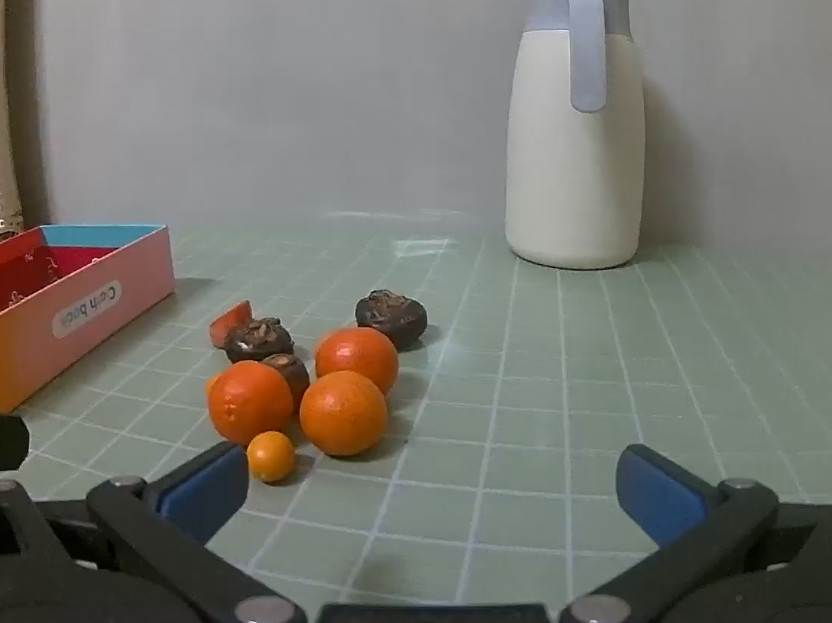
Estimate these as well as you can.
is the large orange @ 344,414 over 5 centimetres wide
No.
Please compute the straight-line distance between the large orange @ 344,414 and the grey handle @ 586,11.
About 35.2 centimetres.
